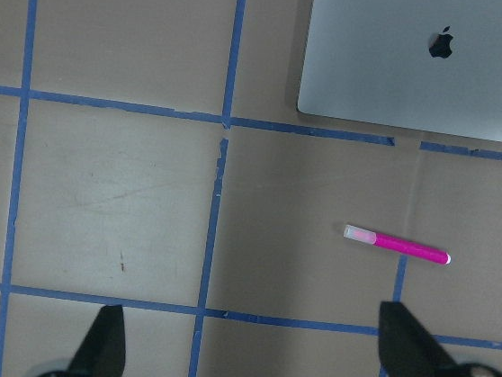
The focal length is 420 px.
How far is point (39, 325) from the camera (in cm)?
51.5
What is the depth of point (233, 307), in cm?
51.8
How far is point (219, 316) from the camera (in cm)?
51.8
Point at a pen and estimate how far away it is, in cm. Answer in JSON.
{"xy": [396, 245], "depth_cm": 50.3}
